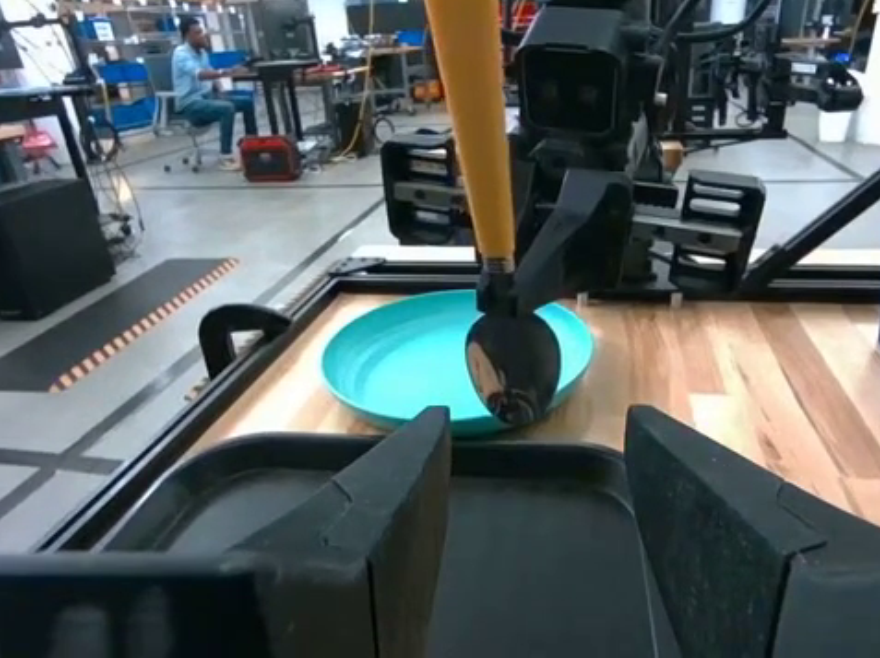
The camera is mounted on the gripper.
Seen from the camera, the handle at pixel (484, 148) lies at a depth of 18.4 cm.
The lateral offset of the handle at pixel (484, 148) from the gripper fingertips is 1.2 cm to the left.
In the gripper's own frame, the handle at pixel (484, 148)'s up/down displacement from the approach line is 4.5 cm up.
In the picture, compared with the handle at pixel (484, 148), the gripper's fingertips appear lower.
